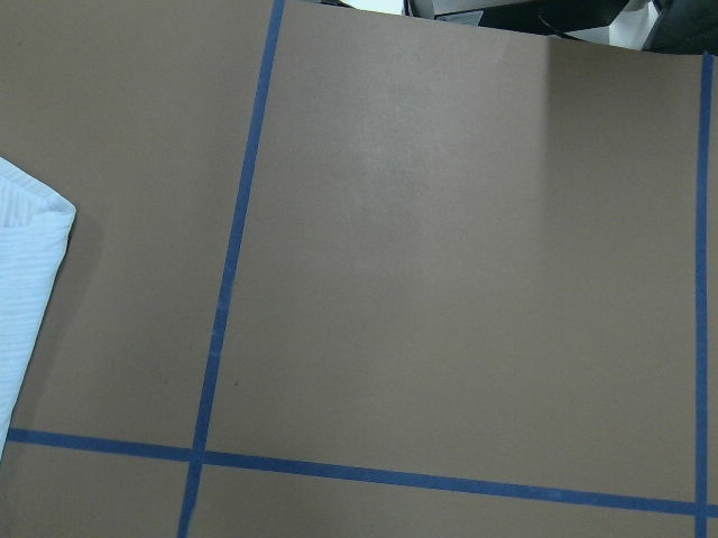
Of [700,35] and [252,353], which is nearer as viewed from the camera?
[252,353]

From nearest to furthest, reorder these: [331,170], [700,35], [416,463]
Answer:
1. [416,463]
2. [331,170]
3. [700,35]

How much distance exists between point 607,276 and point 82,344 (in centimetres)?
43.4

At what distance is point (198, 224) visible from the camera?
0.430 m

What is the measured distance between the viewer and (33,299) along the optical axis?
1.328ft

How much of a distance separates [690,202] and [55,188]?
547mm

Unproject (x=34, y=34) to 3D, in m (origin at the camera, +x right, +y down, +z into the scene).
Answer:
(-0.286, -0.204, 0.452)

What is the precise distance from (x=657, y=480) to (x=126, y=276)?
45.8cm

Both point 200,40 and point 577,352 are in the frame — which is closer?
point 577,352

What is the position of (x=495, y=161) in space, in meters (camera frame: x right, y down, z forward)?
(0.118, -0.093, 0.456)

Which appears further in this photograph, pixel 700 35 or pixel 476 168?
pixel 700 35

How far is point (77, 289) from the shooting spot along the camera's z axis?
415mm

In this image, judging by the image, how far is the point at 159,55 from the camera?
1.493ft

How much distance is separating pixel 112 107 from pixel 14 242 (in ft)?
0.453

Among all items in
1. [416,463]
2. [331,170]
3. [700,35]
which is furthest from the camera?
[700,35]

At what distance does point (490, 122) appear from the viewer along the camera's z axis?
1.516 ft

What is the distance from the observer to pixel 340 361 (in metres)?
0.416

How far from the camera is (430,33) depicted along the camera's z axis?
1.555 ft

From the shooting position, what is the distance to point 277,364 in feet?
1.355

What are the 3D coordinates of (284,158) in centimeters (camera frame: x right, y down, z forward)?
(-6.5, -9.3, 44.5)

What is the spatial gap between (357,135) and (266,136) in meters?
0.079

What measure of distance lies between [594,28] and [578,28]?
0.023 m

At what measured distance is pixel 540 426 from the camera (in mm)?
417
